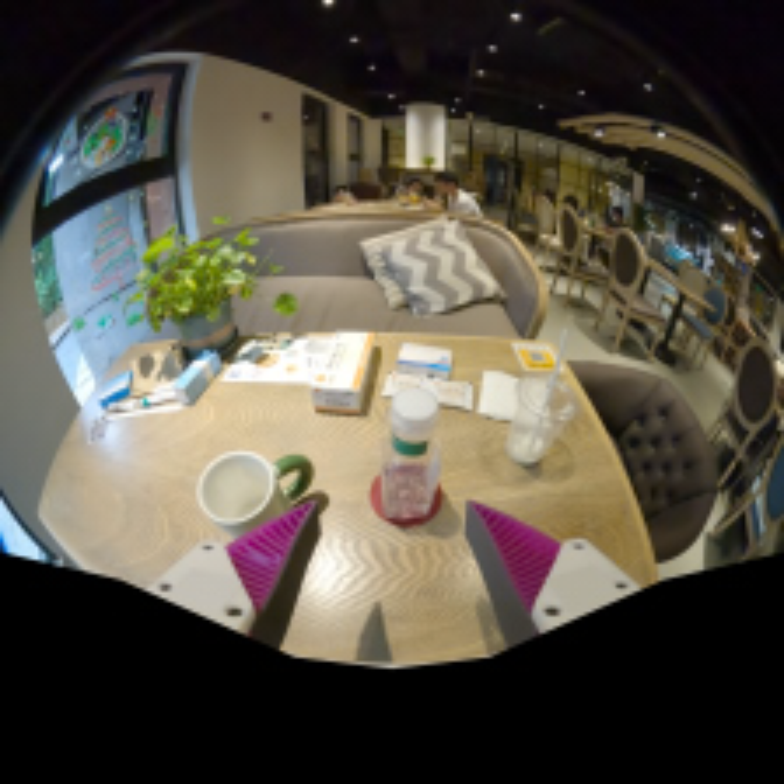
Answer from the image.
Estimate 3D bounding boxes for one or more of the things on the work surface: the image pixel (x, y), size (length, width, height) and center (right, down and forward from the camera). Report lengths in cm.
clear plastic cup: [537, 425], [7.7, 7.0, 10.3], [18.9, 4.7, 37.6] cm

